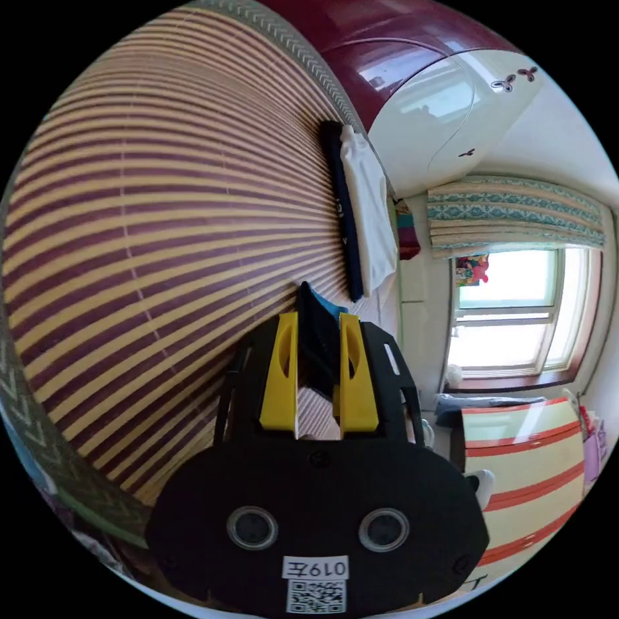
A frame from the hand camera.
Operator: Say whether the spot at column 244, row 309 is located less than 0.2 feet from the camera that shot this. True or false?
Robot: false
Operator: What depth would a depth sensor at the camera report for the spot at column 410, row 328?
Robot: 5.4 feet
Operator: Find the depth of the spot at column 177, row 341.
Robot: 0.3 feet
